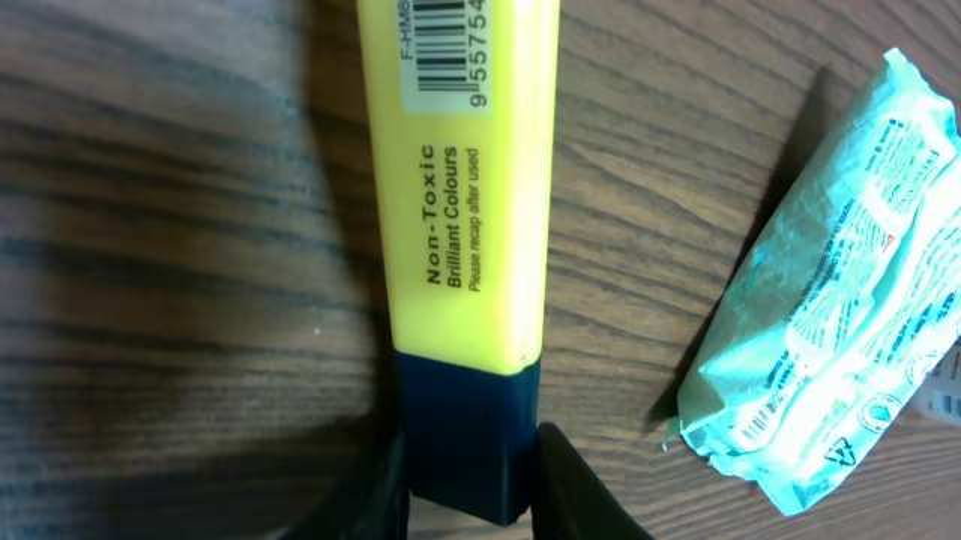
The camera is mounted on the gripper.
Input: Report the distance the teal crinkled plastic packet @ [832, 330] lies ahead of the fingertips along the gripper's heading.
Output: In the pointing direction, the distance still to close between the jaws and the teal crinkled plastic packet @ [832, 330] is 4.5 cm.
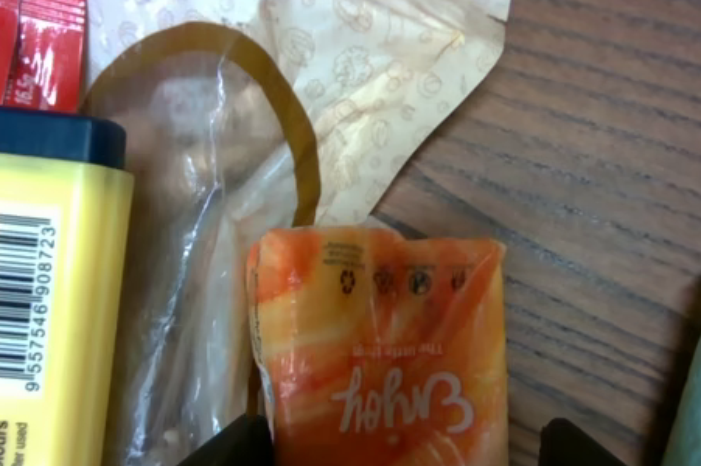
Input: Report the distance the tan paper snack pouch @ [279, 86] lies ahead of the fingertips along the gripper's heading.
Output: In the pointing direction, the distance still to close between the jaws and the tan paper snack pouch @ [279, 86] is 3.1 cm.
